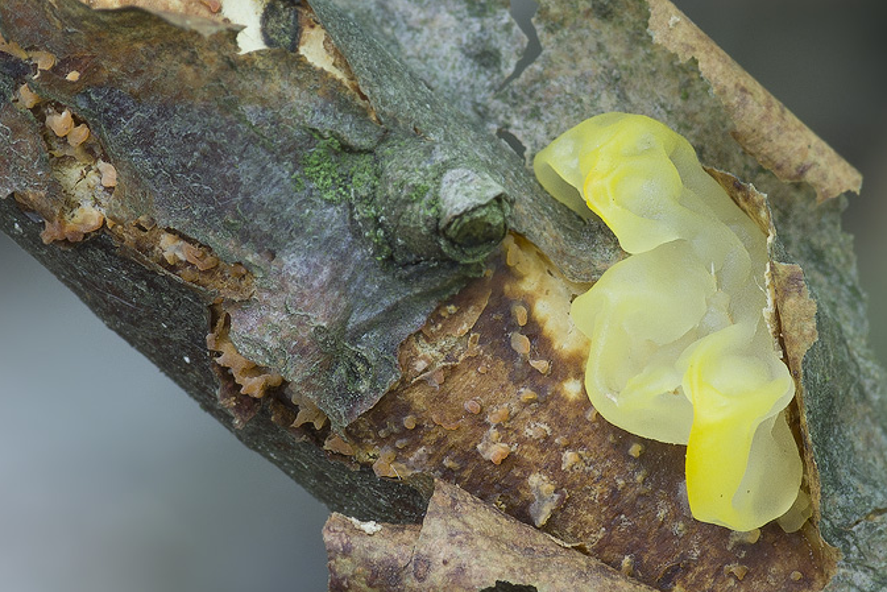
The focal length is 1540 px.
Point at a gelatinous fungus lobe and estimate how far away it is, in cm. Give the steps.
Pixel: (682, 318)
Opposite edges: (606, 116), (761, 524)
Apparent size = √((761 - 606)² + (524 - 116)²) = 436 px
True size ≈ 2.2 cm
Distance from the camera = focal length · true size / apparent size = 1540 · 2.2 / 436 = 7.8 cm
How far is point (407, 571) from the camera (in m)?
0.07
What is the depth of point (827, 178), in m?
0.09
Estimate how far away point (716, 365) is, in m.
0.08
